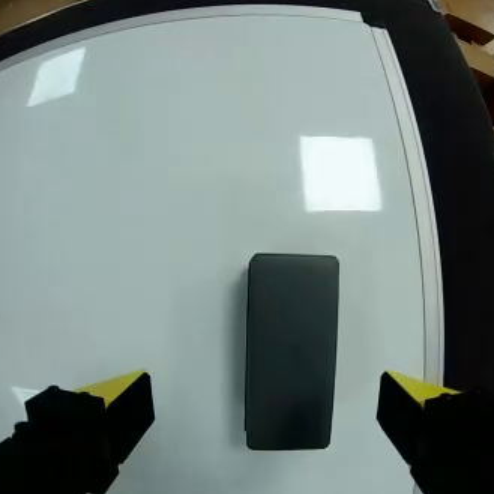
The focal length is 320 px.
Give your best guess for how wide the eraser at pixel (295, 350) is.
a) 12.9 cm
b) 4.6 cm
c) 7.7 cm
b
